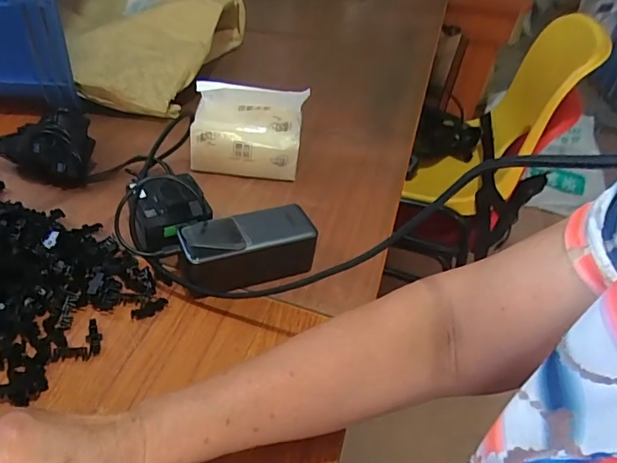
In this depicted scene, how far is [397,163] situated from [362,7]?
0.72 m

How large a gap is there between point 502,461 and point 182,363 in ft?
0.80

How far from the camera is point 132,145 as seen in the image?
0.67m

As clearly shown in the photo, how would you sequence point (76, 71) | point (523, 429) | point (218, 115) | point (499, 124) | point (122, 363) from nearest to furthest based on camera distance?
point (523, 429) → point (122, 363) → point (218, 115) → point (76, 71) → point (499, 124)

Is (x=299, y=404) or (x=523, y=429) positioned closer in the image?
(x=523, y=429)

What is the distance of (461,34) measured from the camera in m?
1.47

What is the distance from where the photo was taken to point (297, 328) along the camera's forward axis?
43.3cm

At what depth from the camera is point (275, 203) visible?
23.25 inches

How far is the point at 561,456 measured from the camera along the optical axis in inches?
9.14

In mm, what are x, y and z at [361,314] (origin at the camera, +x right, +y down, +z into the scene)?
(35, 58, 340)

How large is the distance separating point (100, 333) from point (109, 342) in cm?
1.4

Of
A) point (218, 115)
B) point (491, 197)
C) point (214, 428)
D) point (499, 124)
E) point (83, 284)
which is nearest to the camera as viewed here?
point (214, 428)

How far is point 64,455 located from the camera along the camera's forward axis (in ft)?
0.81

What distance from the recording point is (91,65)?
65.2 cm

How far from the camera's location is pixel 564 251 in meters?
0.27

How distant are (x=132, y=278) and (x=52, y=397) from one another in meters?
0.13

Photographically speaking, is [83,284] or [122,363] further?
[83,284]

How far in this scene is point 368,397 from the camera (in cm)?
32.0

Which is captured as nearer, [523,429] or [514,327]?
[523,429]

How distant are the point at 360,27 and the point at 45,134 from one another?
80.5cm

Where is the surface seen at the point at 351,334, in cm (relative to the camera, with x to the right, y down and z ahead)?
(2.8, 7.0, 32.8)

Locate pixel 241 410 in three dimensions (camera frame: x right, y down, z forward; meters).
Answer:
(-0.043, 0.112, 0.293)

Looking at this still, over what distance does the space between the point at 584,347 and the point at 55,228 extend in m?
0.43
